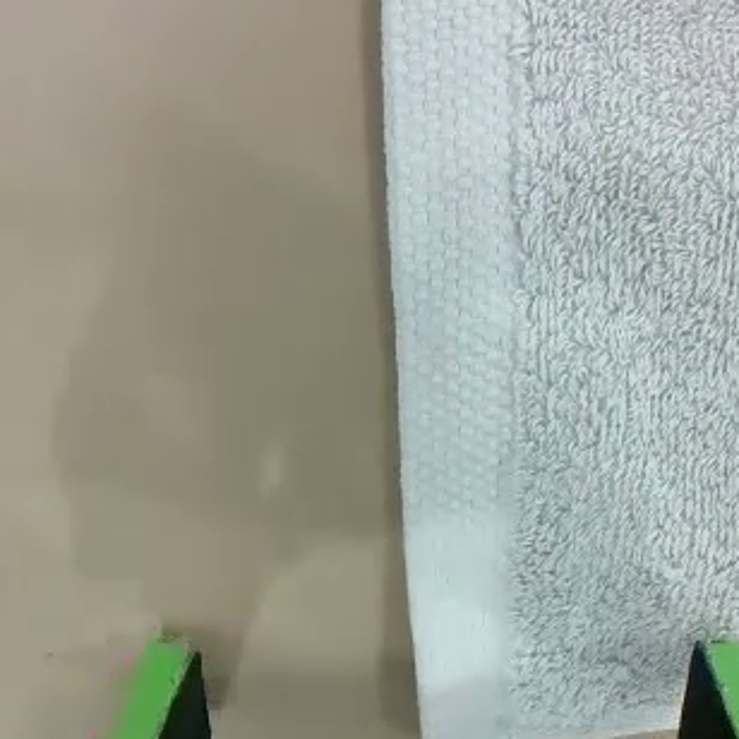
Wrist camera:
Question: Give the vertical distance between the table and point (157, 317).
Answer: 0 centimeters.

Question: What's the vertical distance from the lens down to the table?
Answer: 12 centimeters.

